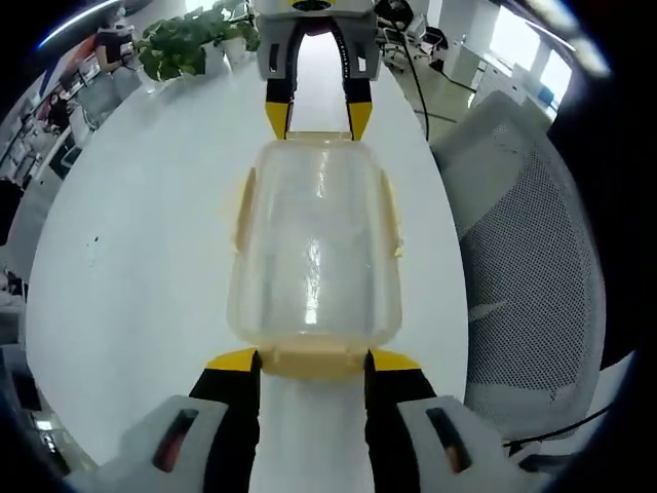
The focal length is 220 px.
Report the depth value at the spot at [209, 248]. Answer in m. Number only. 0.234
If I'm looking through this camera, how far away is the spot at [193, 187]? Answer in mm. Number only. 271
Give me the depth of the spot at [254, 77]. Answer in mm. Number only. 419
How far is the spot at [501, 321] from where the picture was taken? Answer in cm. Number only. 18.1
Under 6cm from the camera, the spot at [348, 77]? no
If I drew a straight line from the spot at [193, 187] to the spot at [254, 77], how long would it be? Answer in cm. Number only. 38.8
